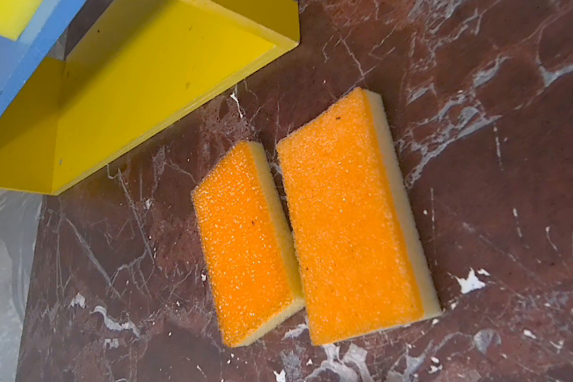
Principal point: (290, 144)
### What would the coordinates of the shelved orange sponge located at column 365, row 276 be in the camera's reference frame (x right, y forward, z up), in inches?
[1.7, 9.0, -2.2]

